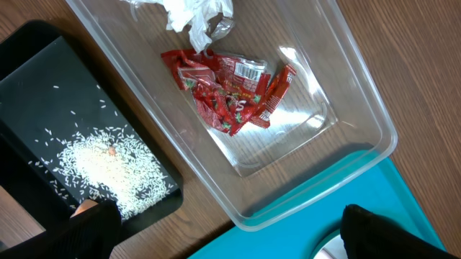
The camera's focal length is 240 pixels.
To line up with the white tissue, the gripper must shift left.
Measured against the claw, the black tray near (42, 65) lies left.
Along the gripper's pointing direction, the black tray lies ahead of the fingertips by 23 cm.
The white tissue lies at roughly 24 cm from the camera.
